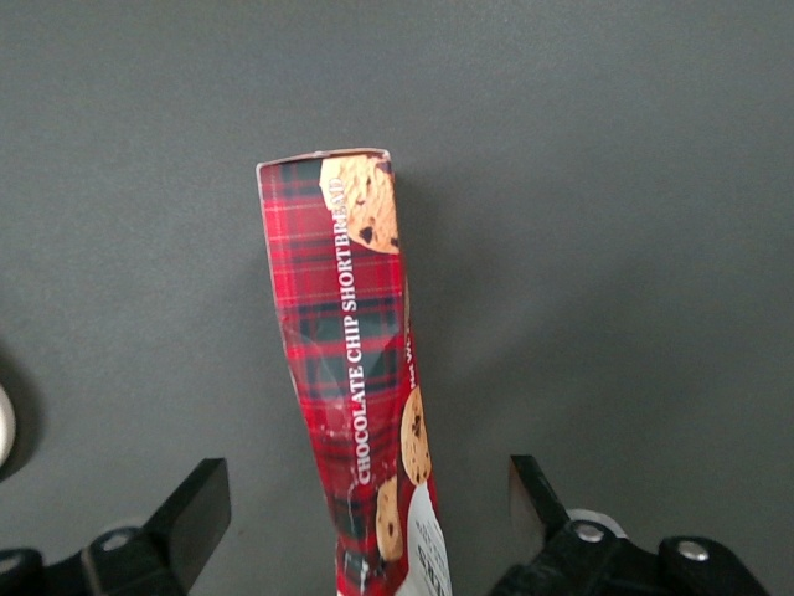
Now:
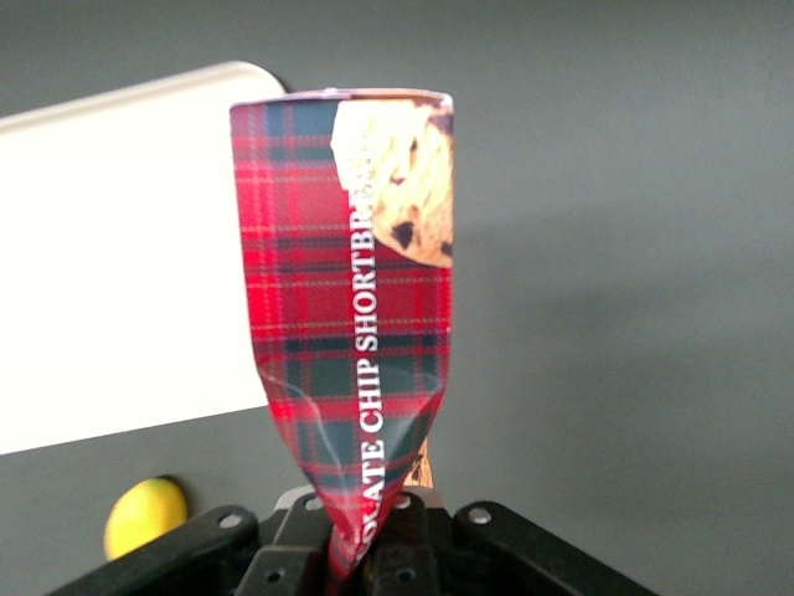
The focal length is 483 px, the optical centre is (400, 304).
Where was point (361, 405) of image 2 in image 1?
moved
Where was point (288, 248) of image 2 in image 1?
moved
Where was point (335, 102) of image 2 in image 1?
moved
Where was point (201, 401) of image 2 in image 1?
out of view
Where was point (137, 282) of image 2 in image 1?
out of view
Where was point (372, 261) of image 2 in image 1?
moved
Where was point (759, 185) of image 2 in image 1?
out of view
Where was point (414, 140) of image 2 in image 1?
moved
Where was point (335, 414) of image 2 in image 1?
moved
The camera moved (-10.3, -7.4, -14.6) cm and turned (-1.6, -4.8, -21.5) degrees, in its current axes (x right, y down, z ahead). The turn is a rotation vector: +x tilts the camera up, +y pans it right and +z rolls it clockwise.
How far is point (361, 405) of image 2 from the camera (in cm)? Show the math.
Match in image 1: it moved, so can't triangulate
Depth ~ 8.9 cm
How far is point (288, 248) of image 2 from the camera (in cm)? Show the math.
Match in image 1: it moved, so can't triangulate
Depth ~ 8.4 cm
